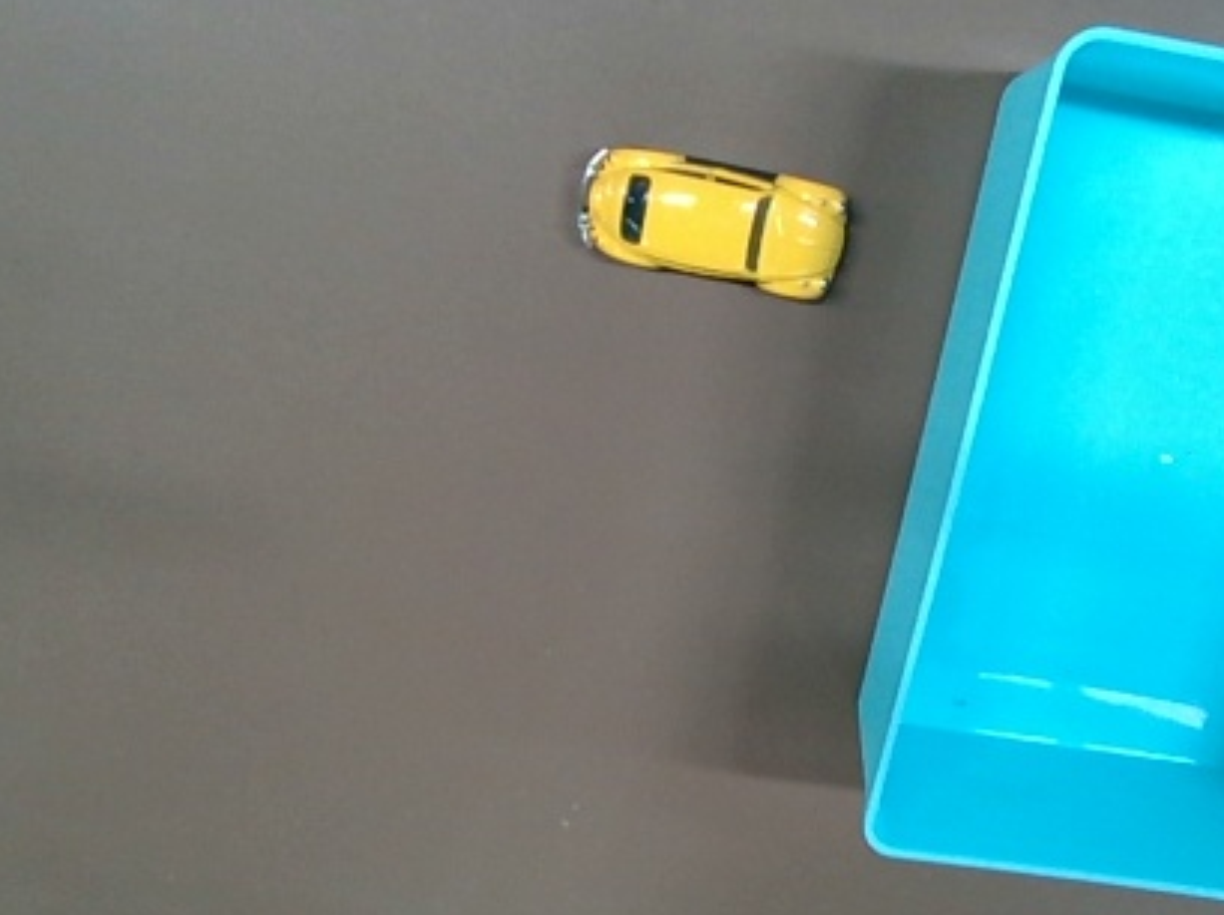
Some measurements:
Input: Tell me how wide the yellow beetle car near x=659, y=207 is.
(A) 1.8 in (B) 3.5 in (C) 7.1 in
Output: A
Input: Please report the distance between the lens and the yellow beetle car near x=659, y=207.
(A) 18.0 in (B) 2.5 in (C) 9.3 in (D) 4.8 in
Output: A
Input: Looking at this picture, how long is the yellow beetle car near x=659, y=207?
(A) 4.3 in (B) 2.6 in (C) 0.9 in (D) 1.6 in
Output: A
